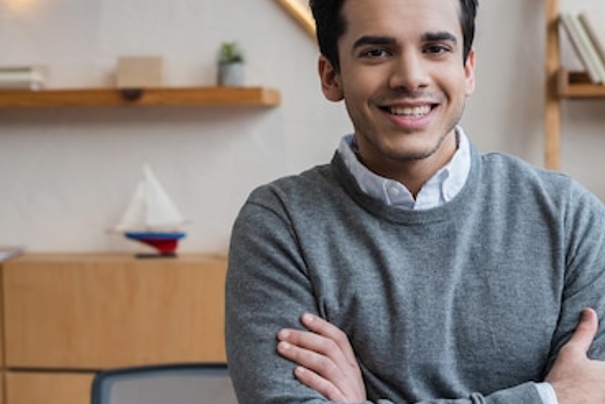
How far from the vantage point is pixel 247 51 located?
3.76 m

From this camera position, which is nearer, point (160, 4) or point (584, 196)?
point (584, 196)

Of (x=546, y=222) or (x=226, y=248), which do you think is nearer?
(x=546, y=222)

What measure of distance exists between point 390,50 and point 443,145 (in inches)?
6.3

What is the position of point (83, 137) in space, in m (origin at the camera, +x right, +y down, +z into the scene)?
(-0.69, -0.20, 3.87)

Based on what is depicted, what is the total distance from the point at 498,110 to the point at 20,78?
4.77ft

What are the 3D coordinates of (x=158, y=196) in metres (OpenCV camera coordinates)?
(-0.43, -0.02, 3.70)

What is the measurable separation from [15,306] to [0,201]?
454 mm

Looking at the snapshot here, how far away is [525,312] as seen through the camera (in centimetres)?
162

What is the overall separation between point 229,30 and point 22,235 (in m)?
0.93

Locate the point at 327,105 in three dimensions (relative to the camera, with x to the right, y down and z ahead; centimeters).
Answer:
(8, -29, 370)

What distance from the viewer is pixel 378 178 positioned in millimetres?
1664

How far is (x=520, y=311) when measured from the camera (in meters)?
1.62

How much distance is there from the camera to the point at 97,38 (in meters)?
3.85

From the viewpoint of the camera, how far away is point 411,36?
1631 millimetres

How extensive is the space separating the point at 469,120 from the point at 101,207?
1.18 metres

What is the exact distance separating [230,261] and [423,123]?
1.07 feet

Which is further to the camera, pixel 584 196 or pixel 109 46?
pixel 109 46

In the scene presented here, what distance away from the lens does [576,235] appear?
165 cm

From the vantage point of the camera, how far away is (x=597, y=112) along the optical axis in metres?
3.60

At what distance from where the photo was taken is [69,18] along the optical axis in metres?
3.86
